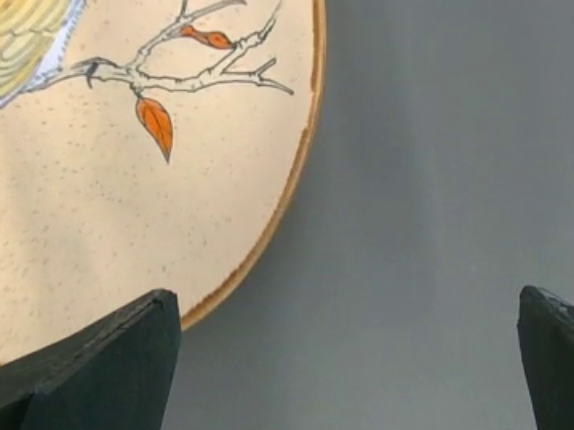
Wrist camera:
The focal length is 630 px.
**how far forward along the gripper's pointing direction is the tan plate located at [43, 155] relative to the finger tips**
7.0 cm

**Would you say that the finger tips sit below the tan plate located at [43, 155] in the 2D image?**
yes

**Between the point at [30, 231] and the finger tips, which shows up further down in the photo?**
the finger tips

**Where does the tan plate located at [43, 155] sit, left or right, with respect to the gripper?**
left

